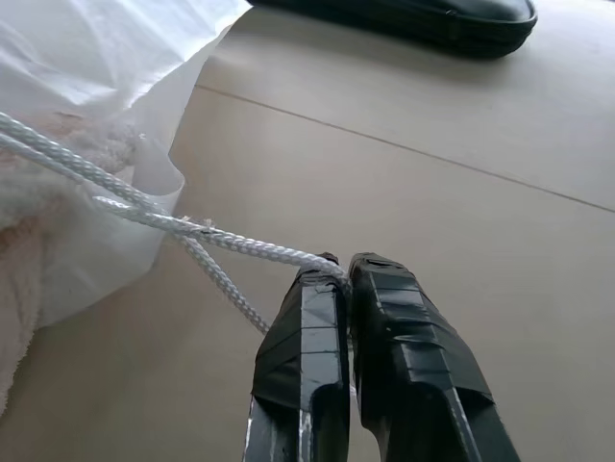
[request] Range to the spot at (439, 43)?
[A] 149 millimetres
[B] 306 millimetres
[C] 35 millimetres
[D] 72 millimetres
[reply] B
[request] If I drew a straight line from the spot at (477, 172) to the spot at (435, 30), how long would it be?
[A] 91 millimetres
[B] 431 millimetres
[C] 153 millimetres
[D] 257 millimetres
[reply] C
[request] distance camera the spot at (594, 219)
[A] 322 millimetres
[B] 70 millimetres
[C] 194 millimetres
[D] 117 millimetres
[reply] C
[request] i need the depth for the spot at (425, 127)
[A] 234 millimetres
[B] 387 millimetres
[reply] A
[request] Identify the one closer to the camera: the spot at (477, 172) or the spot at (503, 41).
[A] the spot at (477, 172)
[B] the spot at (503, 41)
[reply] A
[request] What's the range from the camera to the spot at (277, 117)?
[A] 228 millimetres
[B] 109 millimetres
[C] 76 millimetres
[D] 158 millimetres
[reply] A
